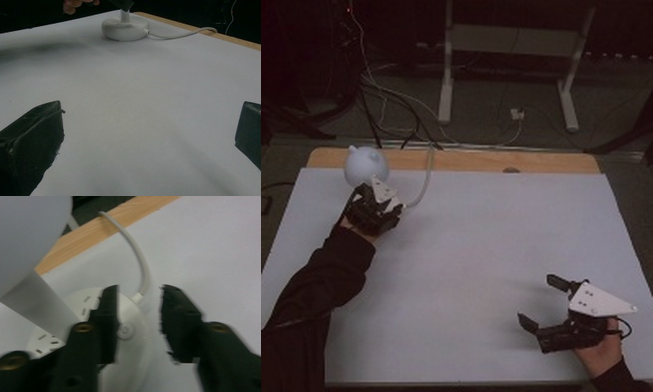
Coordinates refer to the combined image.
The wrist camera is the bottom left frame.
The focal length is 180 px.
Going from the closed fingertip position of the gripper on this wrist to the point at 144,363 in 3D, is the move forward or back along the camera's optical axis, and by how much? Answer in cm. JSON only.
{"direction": "forward", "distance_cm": 3.0}

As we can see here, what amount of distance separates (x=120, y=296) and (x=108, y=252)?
0.352ft

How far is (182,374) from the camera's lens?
0.518ft

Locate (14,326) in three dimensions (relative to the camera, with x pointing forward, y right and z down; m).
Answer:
(0.221, -0.149, 0.042)

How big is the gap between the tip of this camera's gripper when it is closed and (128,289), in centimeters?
10.5

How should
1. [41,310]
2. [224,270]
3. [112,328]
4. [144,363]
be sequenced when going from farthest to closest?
[224,270] > [144,363] > [41,310] > [112,328]

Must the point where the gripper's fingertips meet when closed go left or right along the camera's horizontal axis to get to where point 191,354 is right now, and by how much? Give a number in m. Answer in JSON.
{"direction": "right", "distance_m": 0.023}

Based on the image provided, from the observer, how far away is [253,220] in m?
0.239

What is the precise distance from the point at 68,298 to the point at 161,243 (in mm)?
148

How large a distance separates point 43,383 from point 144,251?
21.2cm

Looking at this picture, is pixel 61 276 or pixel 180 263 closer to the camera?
pixel 180 263

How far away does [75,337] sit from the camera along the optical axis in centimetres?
6.5

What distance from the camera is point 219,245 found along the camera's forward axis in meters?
0.228

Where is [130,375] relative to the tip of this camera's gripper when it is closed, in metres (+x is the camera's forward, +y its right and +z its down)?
(0.025, -0.005, 0.056)

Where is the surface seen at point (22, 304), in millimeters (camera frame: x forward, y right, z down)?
(89, -56, 6)

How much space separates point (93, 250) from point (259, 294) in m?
0.218

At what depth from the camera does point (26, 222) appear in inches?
1.85

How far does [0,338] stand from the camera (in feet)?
0.708

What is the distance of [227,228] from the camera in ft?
0.789

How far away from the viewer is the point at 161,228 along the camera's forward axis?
26.5cm

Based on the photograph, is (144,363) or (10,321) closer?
(144,363)

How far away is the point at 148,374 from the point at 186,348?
3.68 inches

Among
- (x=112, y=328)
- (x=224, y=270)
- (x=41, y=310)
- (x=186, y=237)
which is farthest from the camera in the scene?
(x=186, y=237)

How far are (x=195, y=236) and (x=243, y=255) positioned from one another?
6.4 centimetres

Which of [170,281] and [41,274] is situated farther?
[41,274]

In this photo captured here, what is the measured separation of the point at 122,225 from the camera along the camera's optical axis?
30.0 cm

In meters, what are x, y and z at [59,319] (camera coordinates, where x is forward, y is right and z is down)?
(0.113, -0.047, 0.017)
